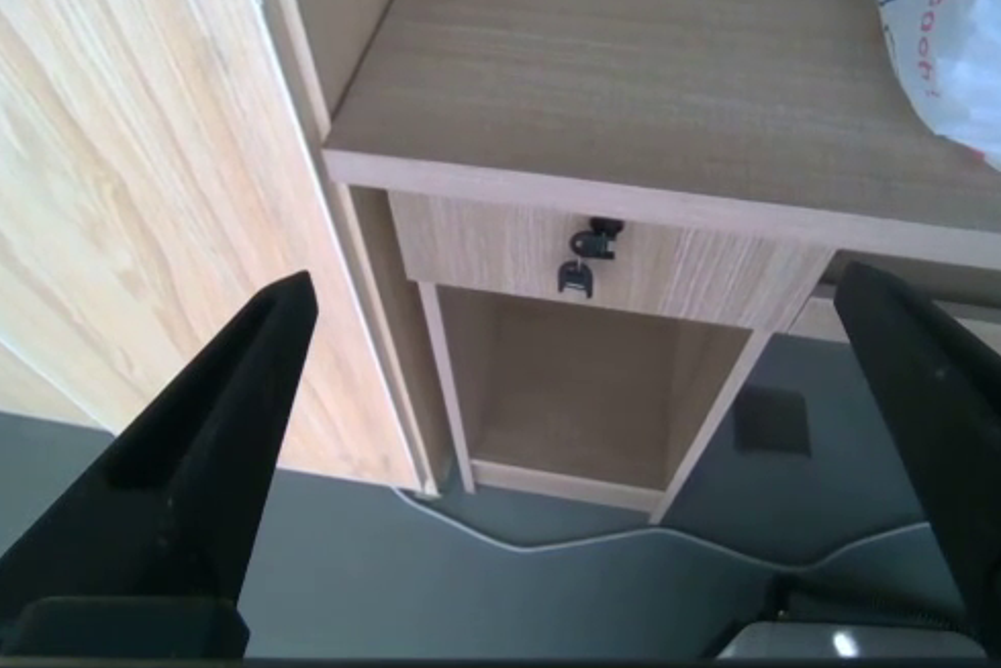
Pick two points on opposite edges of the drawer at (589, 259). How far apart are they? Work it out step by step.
Actual span: about 26.8 cm
Edges: (400, 233), (810, 291)
Span in the image = sqrt((810 - 400)^2 + (291 - 233)^2) = 414 px
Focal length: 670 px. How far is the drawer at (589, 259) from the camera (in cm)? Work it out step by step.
Depth = focal length * actual span / span in the image = 670 * 26.8 / 414 = 43.4 cm
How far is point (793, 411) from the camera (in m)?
0.985
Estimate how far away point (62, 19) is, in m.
0.336
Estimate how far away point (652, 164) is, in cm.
36.6
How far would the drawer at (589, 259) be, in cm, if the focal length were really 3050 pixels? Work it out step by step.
Depth = focal length * actual span / span in the image = 3050 * 26.8 / 414 = 197.4 cm
